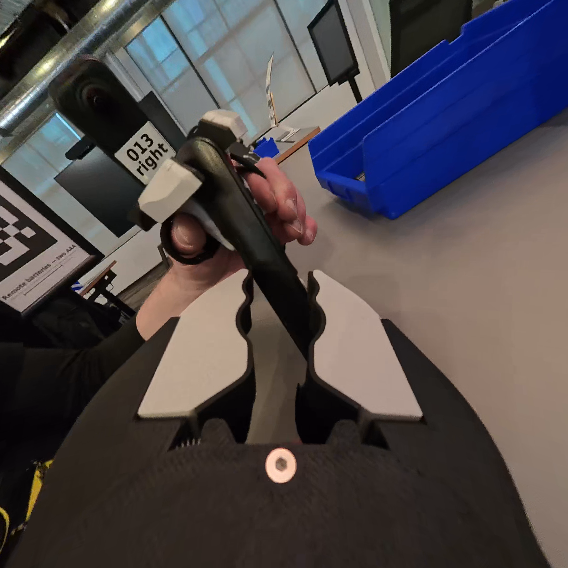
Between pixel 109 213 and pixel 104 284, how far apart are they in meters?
1.166

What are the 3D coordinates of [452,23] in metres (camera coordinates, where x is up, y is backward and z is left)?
(0.884, -0.887, -0.573)

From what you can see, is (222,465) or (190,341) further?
(190,341)

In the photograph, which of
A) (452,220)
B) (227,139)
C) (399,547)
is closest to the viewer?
(399,547)

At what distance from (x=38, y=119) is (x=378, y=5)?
5.238 meters

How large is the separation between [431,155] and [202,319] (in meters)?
0.295

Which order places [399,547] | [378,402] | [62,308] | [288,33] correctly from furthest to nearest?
[288,33]
[62,308]
[378,402]
[399,547]

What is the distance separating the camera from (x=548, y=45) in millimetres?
236

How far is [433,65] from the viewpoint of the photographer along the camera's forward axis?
1.305 ft

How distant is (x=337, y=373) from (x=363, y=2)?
5.504 metres

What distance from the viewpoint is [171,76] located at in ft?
13.197

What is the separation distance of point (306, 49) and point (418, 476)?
5.640 meters

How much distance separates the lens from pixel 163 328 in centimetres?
8.6

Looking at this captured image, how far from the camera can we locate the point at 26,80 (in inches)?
127.21

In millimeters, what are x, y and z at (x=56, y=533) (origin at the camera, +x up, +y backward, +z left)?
(-43, -42, 39)

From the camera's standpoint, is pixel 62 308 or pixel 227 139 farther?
pixel 62 308

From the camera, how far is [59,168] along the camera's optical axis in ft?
13.575

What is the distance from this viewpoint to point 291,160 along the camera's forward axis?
1256 millimetres

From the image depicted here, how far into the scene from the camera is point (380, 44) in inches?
155.72

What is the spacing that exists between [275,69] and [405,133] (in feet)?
17.104

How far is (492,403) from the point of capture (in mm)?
129

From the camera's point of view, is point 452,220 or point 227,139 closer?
point 227,139

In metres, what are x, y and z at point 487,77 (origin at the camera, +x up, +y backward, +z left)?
(0.189, -0.239, -0.187)
